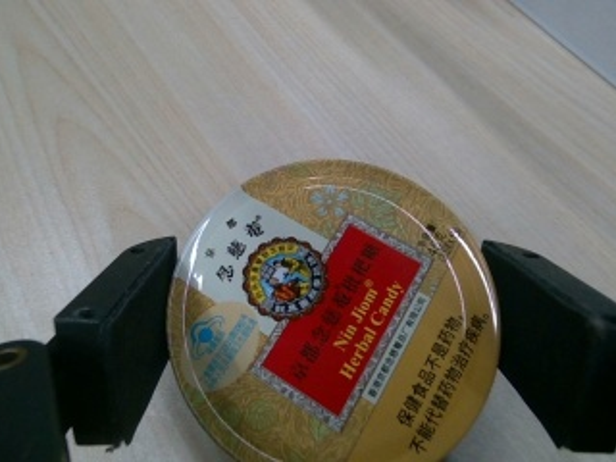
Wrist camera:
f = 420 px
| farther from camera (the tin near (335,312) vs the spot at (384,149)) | the spot at (384,149) |
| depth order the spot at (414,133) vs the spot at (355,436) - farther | the spot at (414,133) |
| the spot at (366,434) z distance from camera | 8 cm |
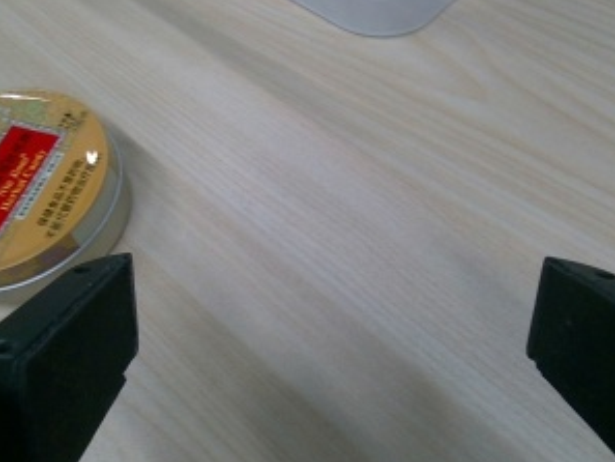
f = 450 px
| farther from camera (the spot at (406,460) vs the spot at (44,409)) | the spot at (406,460) |
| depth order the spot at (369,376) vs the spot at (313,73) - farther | the spot at (313,73) |
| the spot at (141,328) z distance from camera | 14 cm |
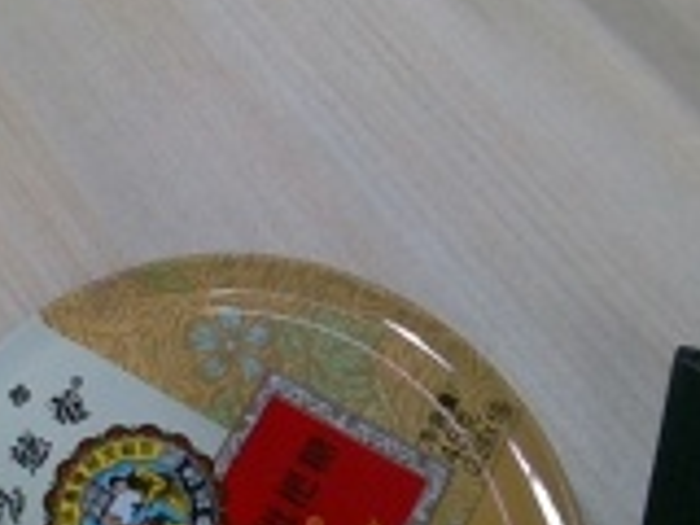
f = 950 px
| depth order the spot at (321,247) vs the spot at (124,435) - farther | the spot at (321,247) |
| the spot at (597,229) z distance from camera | 14 cm |
